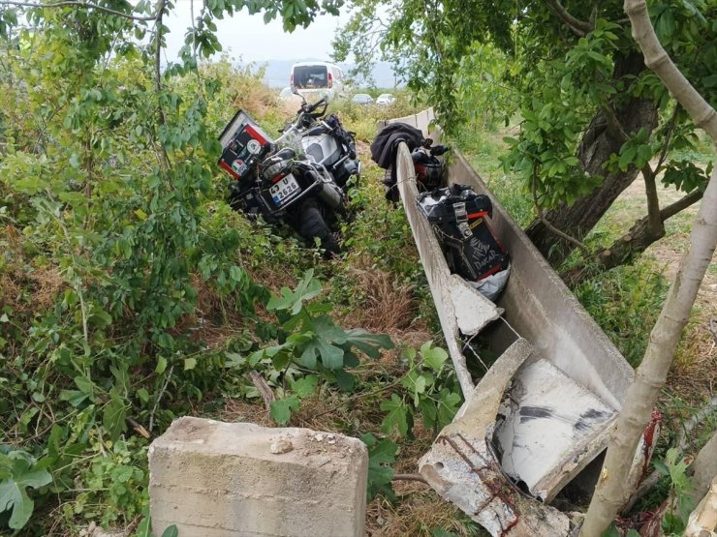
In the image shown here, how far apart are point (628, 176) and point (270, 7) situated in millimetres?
2767

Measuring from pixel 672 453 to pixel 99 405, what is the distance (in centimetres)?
251

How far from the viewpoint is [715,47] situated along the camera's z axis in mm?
2596

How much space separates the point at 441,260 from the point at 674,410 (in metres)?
1.56

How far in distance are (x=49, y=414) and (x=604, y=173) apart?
148 inches

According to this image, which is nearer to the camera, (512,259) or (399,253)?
(512,259)

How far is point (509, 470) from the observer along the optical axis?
8.11ft

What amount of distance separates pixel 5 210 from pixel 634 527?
12.7ft

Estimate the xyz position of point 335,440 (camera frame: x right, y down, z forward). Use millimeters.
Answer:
(-82, 620, 2061)

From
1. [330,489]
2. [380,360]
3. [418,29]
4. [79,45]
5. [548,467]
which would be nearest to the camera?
[330,489]

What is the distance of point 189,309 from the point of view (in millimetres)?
3078

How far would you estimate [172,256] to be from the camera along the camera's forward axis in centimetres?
297

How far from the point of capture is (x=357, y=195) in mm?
5355

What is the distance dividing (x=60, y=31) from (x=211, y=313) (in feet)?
6.69

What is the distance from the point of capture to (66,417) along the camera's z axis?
2.88m

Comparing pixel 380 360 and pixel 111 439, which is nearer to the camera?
pixel 111 439

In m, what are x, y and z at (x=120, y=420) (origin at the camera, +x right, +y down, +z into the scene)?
(-1.13, 0.72, 2.72)

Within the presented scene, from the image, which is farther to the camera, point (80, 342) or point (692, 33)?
point (80, 342)

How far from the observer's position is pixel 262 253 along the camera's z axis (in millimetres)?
4539

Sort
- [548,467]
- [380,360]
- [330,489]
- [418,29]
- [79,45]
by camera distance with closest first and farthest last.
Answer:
1. [330,489]
2. [548,467]
3. [79,45]
4. [380,360]
5. [418,29]

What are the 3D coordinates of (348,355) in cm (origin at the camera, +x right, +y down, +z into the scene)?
(-5, 40, 261)

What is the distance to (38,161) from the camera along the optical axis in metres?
2.64

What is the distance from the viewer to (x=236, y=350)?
11.7 ft
